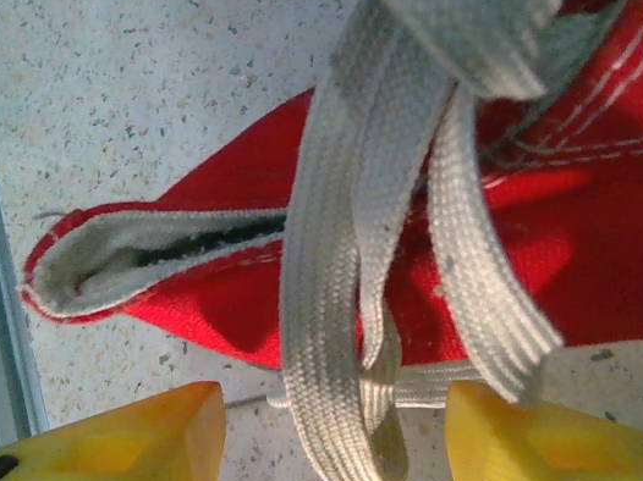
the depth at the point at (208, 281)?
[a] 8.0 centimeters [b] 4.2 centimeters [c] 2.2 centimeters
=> a
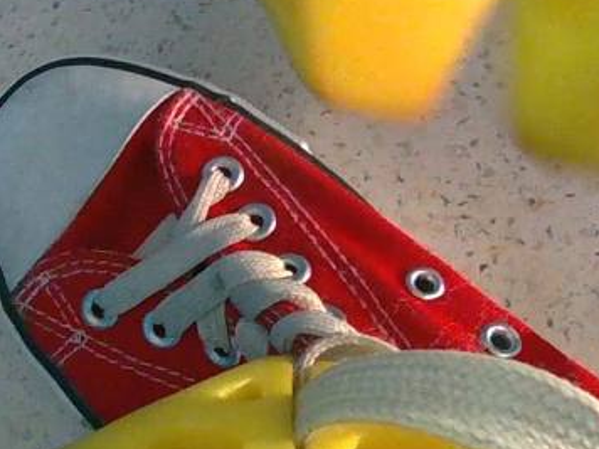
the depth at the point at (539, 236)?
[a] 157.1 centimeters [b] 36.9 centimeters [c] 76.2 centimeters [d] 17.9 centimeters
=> d
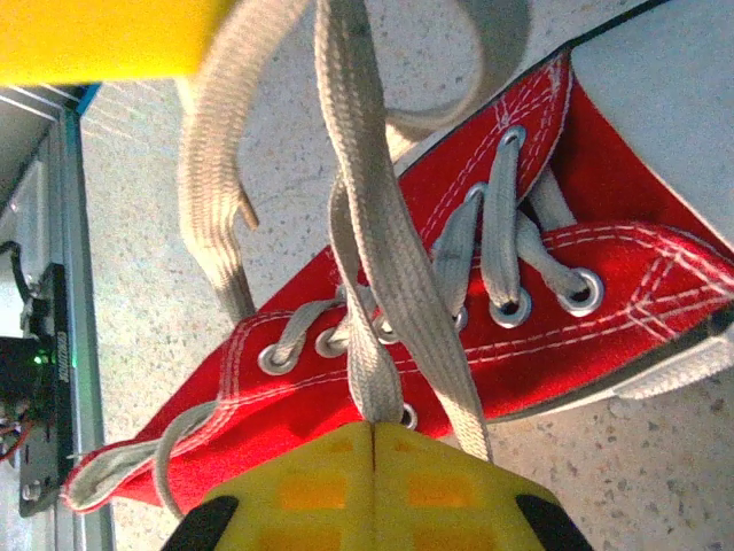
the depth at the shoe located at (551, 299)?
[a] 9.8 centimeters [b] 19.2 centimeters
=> a
